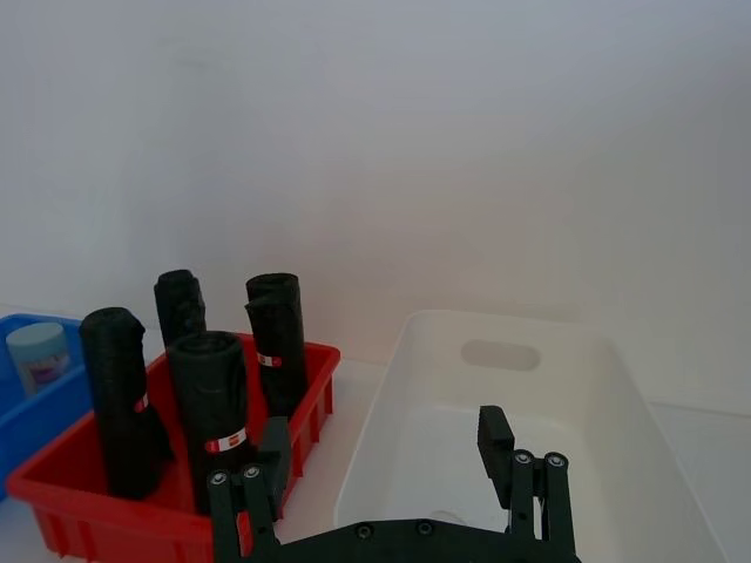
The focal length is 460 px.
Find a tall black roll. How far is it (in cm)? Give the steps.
Location: (275, 310)
Edge pixels: (256, 347), (302, 343)
Apparent span = √((302 - 256)² + (347 - 343)²) = 46 px
Physical span ≈ 4.2 cm
Depth = focal length · physical span / apparent span = 460 · 4.2 / 46 = 42.0 cm
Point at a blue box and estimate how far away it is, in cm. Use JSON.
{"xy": [32, 421], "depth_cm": 39.3}
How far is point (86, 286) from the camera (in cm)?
67.0
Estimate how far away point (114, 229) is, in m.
0.620
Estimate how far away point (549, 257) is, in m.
0.492
